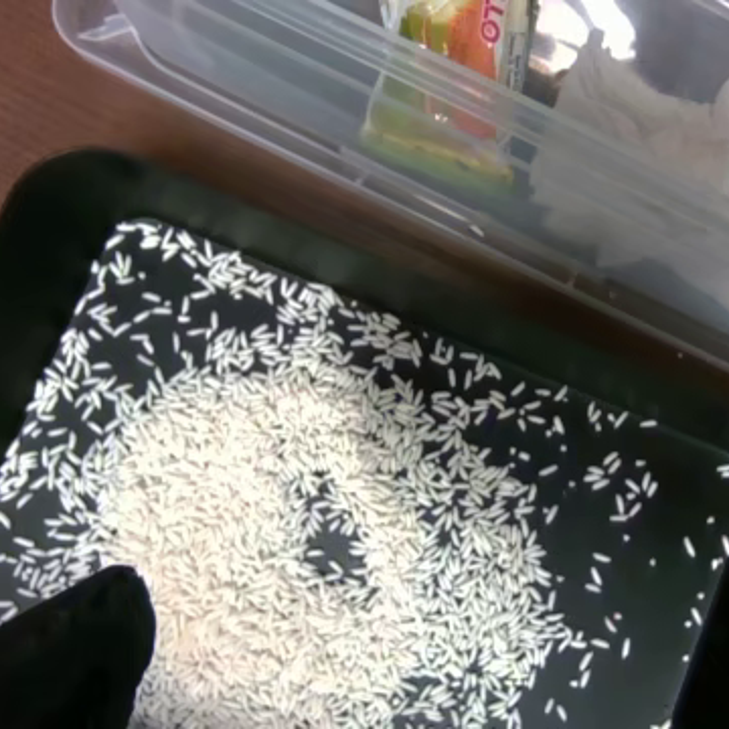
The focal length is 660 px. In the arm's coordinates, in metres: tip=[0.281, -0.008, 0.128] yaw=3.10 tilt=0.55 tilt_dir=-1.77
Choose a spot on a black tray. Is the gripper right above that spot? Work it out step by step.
Black tray: at (86, 191)
Going straight down, the gripper lands at: (409, 497)
Offset right in the image ≈ -0.106 m
Offset up in the image ≈ 0.098 m
Image right, in the arm's axes = (cos(yaw), sin(yaw)) = (cos(3.10), sin(3.10)) = (-0.999, 0.042)
Image up, in the arm's axes = (-sin(yaw), cos(yaw)) = (-0.042, -0.999)
Move = offset right · image right + offset up · image up = -0.106 · (-0.999, 0.042) + 0.098 · (-0.042, -0.999) = (0.102, -0.102) m
Goal = tip + move = (0.281, -0.008) + (0.102, -0.102) = (0.383, -0.110) m
Distance to move = √(0.102² + (-0.102)²) = 0.144 m
Lined up (within 0.02 m)? 0.144 ≥ 0.02, so no
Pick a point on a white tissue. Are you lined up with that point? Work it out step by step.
White tissue: at (715, 142)
Going straight down, the gripper lands at: (409, 497)
Offset right in the image ≈ 0.094 m
Offset up in the image ≈ 0.116 m
Image right, in the arm's axes = (cos(yaw), sin(yaw)) = (cos(3.10), sin(3.10)) = (-0.999, 0.042)
Image up, in the arm's axes = (-sin(yaw), cos(yaw)) = (-0.042, -0.999)
Move = offset right · image right + offset up · image up = 0.094 · (-0.999, 0.042) + 0.116 · (-0.042, -0.999) = (-0.099, -0.112) m
Goal = tip + move = (0.281, -0.008) + (-0.099, -0.112) = (0.182, -0.120) m
Distance to move = √((-0.099)² + (-0.112)²) = 0.149 m
Lined up (within 0.02 m)? 0.149 ≥ 0.02, so no
